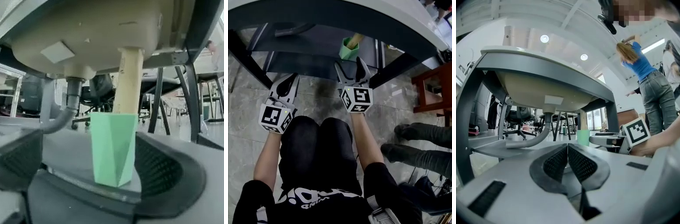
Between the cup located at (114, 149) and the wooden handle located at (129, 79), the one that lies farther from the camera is the wooden handle.
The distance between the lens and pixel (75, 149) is 0.28 m.
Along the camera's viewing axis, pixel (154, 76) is 0.74 m out.
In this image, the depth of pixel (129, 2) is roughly 0.14 m.
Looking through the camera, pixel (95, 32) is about 0.18 m away.
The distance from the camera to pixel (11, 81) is 0.73 m.
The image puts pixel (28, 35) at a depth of 0.19 m.
